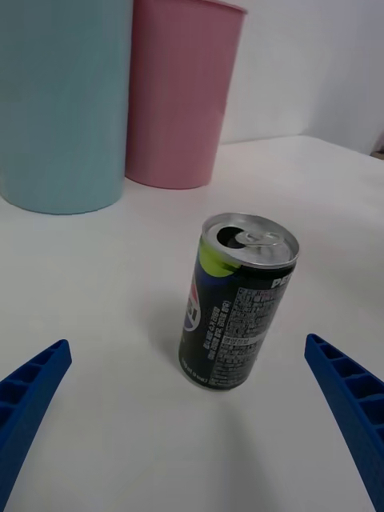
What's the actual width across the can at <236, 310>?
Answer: ~4.9 cm
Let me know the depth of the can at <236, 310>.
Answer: ~16.2 cm
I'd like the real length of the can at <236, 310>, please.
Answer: ~11.2 cm
